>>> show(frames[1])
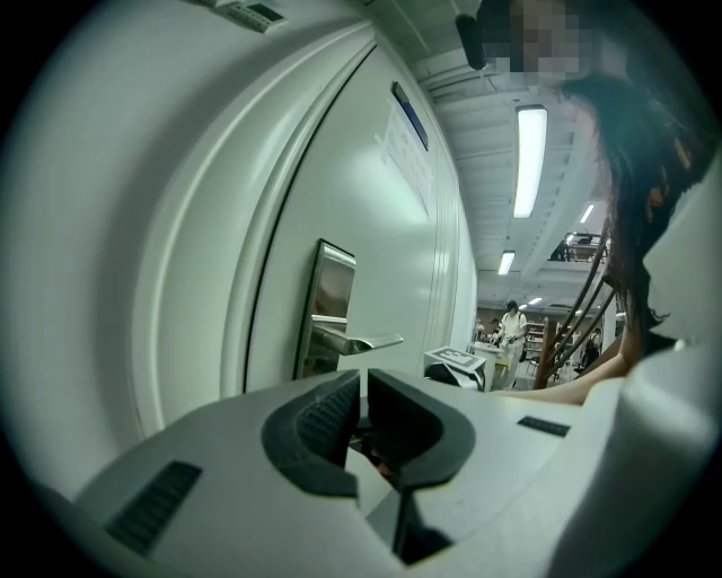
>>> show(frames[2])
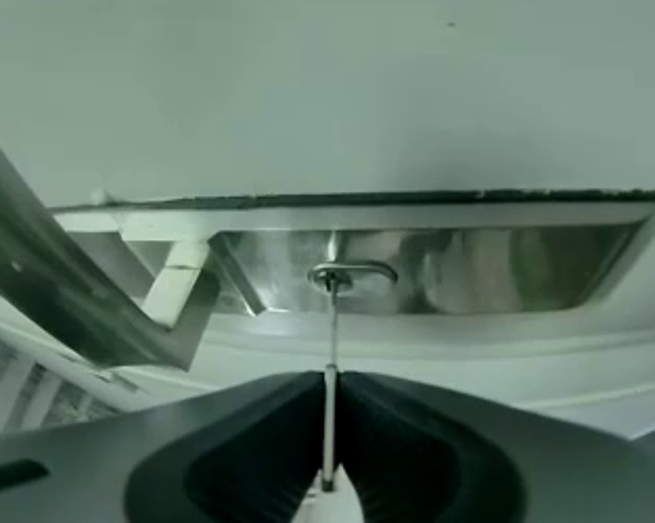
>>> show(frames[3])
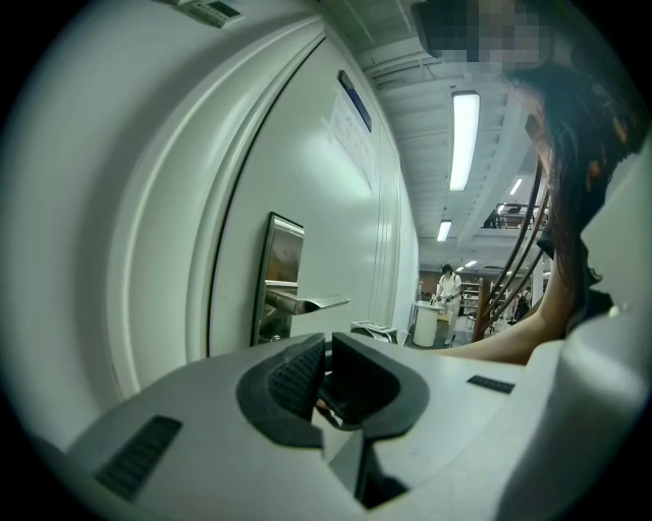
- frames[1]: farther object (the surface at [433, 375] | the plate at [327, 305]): The plate at [327, 305].
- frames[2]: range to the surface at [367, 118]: 9 cm.
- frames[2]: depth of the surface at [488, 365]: 21 cm.
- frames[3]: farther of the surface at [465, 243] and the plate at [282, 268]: The surface at [465, 243].
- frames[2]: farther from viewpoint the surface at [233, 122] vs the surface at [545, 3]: The surface at [233, 122].
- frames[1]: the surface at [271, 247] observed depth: 17 cm.
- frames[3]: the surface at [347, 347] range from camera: 9 cm.
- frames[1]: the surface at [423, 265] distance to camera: 52 cm.
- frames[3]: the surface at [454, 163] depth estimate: 102 cm.
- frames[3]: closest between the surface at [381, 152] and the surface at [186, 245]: The surface at [186, 245].
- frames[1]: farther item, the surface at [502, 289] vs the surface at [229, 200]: The surface at [502, 289].
